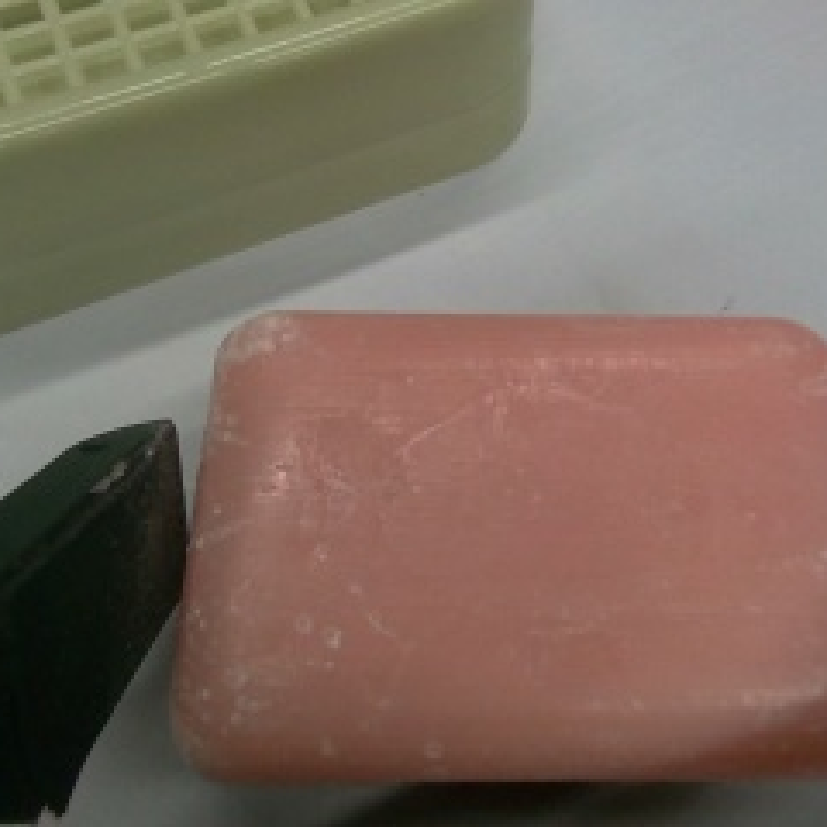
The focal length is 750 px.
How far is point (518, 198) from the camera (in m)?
0.133
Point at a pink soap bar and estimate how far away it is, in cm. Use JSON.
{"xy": [542, 573], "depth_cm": 7.1}
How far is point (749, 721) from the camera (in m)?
0.067
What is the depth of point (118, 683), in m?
0.075
